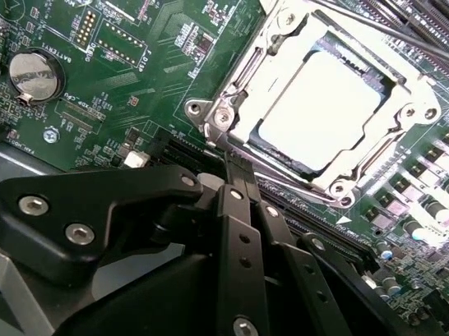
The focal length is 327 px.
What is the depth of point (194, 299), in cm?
7.8
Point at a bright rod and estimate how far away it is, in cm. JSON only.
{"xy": [298, 184], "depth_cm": 16.5}
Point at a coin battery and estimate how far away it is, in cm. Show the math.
Position in the image: (34, 73)
Edges: (10, 82), (62, 67)
Span in the image = √((62 - 10)² + (82 - 67)²) = 54 px
True span ≈ 2.3 cm
Distance from the camera = focal length · true span / span in the image = 327 · 2.3 / 54 = 13.9 cm
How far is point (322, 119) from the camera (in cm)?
14.4
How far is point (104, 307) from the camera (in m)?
0.066
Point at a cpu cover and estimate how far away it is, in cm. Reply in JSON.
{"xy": [266, 57], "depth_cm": 13.2}
